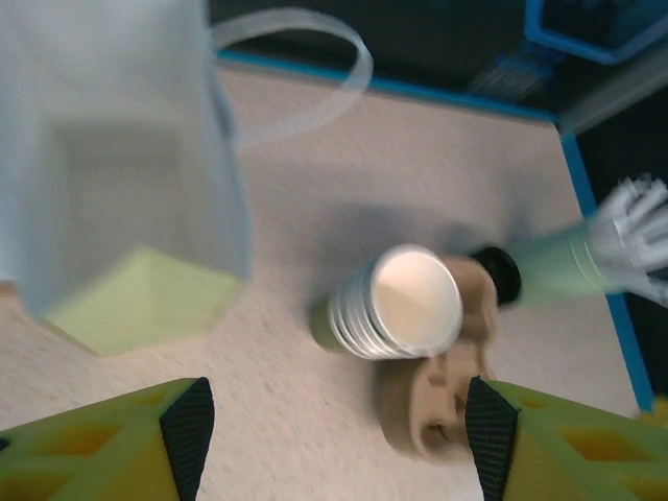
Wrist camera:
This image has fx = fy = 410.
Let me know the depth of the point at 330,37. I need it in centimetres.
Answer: 57.9 cm
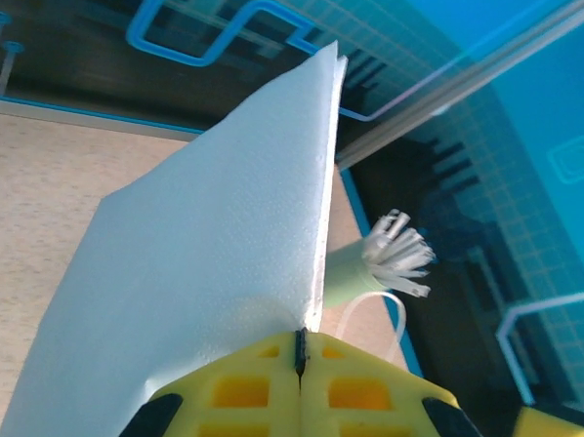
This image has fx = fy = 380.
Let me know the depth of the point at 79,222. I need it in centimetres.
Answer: 51.7 cm
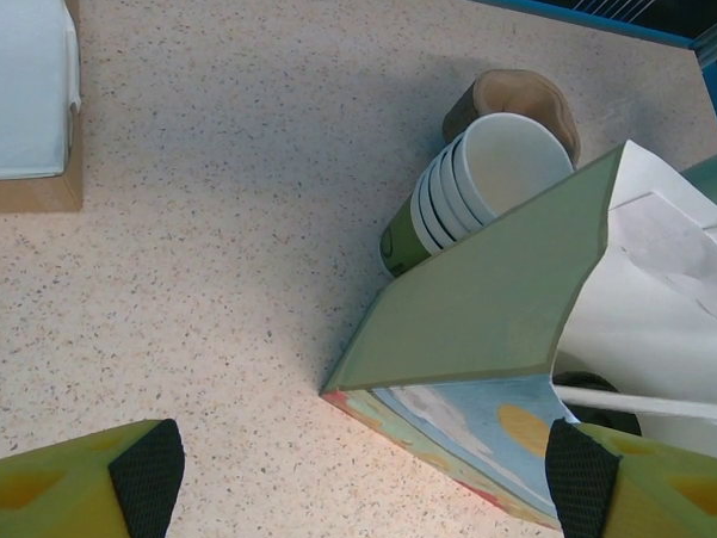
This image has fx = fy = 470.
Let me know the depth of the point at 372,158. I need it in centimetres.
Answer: 46.8 cm
